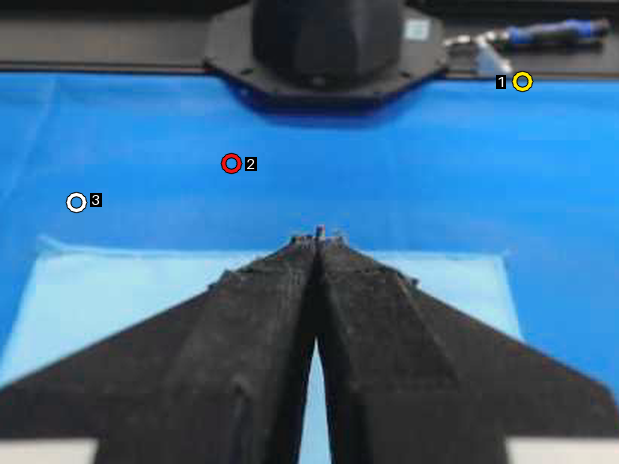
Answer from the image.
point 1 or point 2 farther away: Point 1.
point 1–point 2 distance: 10.5 inches.
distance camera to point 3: 24.9 inches.
